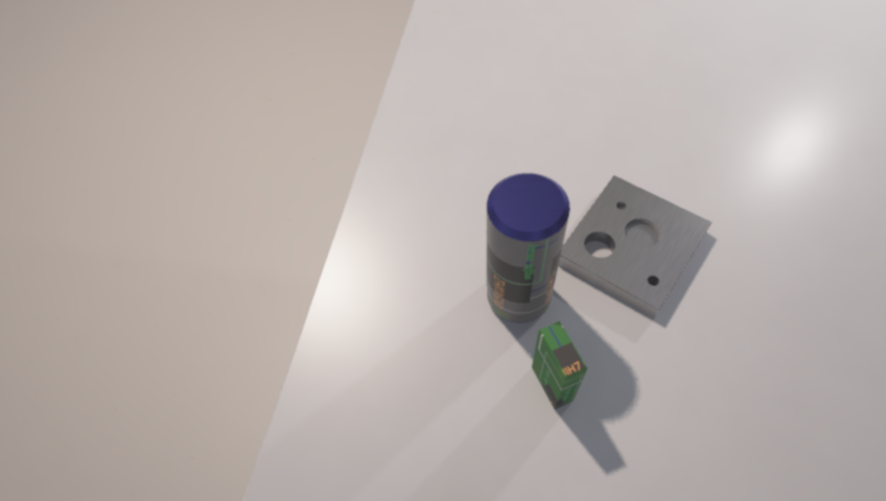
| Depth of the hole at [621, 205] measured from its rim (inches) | 0.2 inches |
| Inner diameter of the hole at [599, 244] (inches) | 1.0 inches |
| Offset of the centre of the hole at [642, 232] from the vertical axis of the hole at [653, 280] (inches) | 1.8 inches |
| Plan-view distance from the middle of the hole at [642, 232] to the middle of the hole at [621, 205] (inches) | 1.2 inches |
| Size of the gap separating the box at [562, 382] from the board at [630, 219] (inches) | 3.0 inches |
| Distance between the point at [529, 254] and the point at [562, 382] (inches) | 3.4 inches |
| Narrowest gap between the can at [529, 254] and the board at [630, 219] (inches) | 0.7 inches |
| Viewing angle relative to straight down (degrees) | 31° |
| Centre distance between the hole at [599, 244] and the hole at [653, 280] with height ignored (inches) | 2.0 inches |
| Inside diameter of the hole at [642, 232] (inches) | 1.1 inches |
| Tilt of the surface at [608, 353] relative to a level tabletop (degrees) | 0° |
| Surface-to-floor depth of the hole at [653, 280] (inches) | 0.5 inches |
